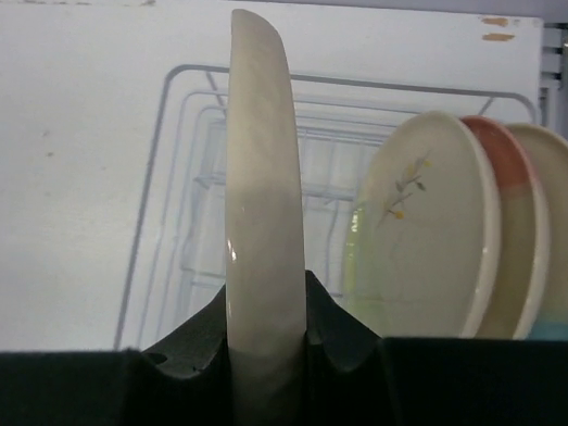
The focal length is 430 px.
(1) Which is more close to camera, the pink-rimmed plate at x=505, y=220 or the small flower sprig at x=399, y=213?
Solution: The pink-rimmed plate
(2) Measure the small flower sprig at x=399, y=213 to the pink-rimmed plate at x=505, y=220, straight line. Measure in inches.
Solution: 3.8 in
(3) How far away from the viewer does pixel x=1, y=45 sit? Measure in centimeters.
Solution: 51.6 cm
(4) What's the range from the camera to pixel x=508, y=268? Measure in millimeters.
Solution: 244 mm
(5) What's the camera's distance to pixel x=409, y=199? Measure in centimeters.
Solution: 32.9 cm
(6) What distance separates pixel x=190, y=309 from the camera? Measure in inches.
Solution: 17.6 in
